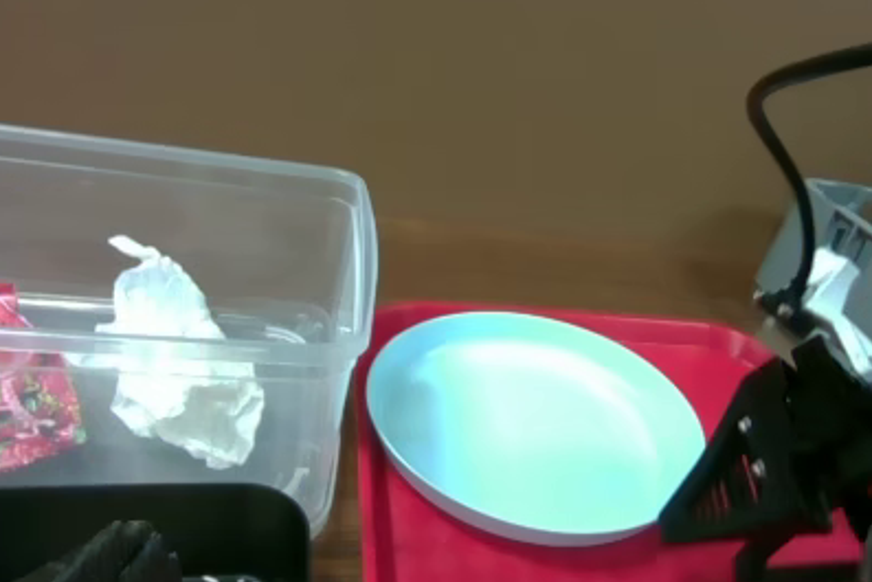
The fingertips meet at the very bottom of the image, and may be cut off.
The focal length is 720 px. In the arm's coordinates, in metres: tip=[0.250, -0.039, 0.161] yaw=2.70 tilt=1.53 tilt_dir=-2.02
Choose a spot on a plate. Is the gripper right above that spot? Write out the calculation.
Plate: at (539, 429)
Where the gripper would land: below the image
Gap right in the image ≈ 0.048 m
Gap up in the image ≈ 0.250 m
Image right, in the arm's axes = (cos(yaw), sin(yaw)) = (cos(2.70), sin(2.70)) = (-0.904, 0.427)
Image up, in the arm's axes = (-sin(yaw), cos(yaw)) = (-0.427, -0.904)
Move = gap right * image right + gap up * image up = 0.048 * (-0.904, 0.427) + 0.250 * (-0.427, -0.904) = (-0.150, -0.206) m
Goal = tip + move = (0.250, -0.039) + (-0.150, -0.206) = (0.100, -0.245) m
Distance to move = sqrt((-0.150)^2 + (-0.206)^2) = 0.255 m
Lined up (within 0.02 m)? 0.255 >= 0.02, so no
